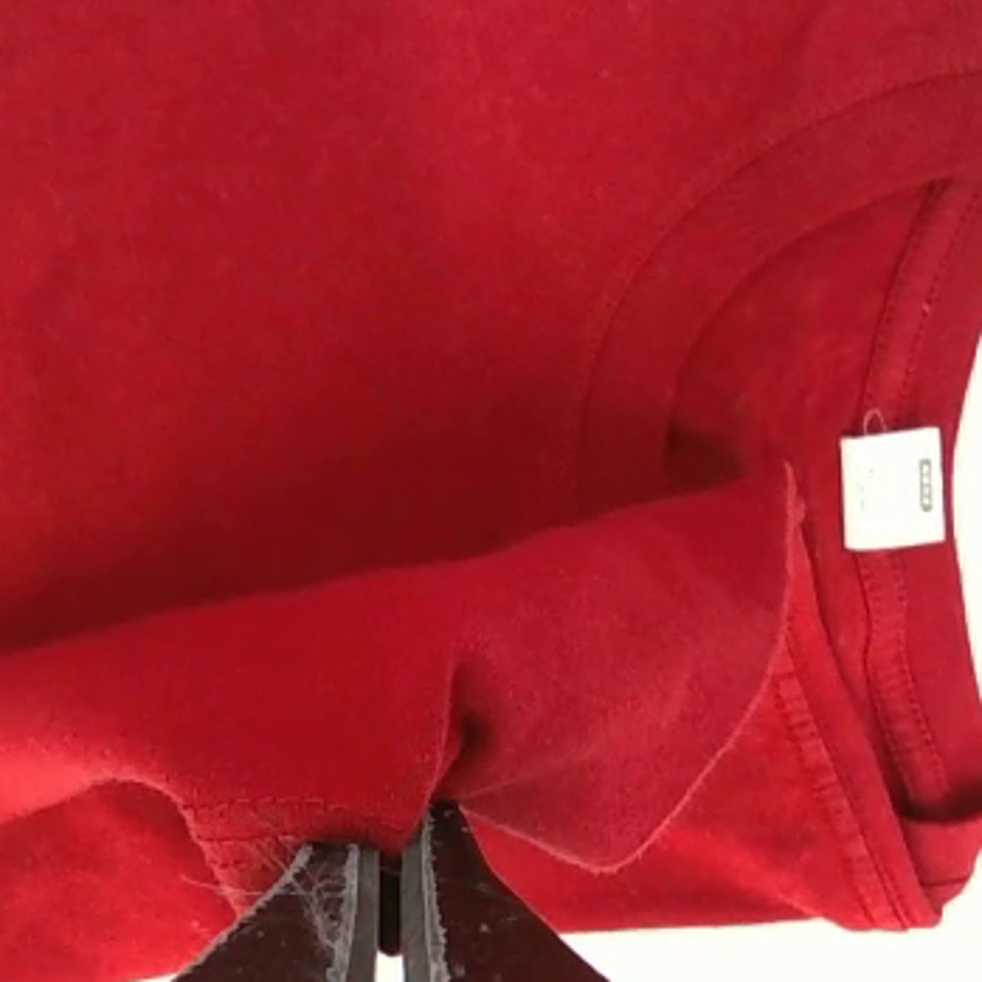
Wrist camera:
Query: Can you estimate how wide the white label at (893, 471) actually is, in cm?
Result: 2.0cm.
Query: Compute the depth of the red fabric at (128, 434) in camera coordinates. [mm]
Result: 252mm.
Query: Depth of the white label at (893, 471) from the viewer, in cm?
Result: 24.4cm.
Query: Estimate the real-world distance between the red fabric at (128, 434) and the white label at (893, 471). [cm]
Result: 17.3cm.
